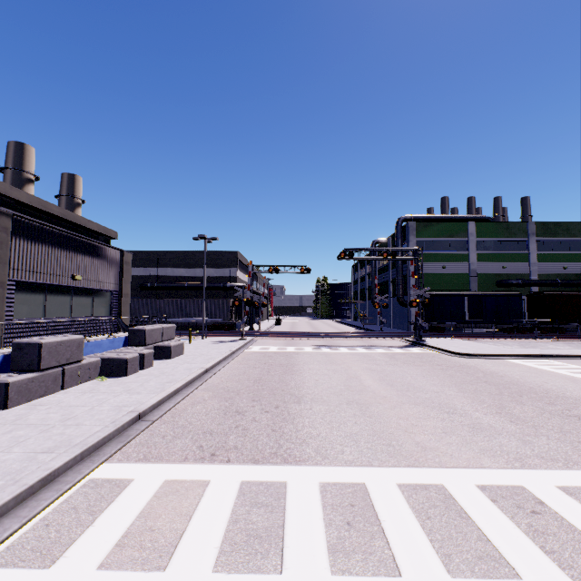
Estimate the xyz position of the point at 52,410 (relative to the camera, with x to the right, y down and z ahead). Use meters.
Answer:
(-6.67, 3.37, 8.13)

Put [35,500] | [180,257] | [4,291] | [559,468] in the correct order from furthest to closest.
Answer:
1. [180,257]
2. [4,291]
3. [559,468]
4. [35,500]

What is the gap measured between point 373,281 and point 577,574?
51796mm

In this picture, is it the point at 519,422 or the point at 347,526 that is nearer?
the point at 347,526

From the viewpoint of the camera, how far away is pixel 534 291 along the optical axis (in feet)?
119

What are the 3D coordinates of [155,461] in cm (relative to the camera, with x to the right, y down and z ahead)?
(-277, 351, 596)

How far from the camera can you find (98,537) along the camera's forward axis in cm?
397

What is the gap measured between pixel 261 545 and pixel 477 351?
21.3m

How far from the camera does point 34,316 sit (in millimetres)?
12211

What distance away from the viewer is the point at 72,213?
23516 mm

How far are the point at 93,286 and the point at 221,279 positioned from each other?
24410 mm

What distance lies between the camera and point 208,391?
11055 mm

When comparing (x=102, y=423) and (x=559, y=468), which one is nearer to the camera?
(x=559, y=468)

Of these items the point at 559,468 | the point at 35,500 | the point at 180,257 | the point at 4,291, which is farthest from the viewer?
the point at 180,257

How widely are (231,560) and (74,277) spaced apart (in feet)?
48.5

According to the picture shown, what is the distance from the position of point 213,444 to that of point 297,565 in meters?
3.69

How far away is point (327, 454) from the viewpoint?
20.7ft

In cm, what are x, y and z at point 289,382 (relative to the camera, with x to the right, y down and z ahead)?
(-6, 396, 1250)

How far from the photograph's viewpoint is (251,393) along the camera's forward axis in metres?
10.8

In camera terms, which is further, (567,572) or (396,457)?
(396,457)

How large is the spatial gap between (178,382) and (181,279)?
3108 cm

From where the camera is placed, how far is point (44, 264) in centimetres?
1250

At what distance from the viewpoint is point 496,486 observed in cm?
520
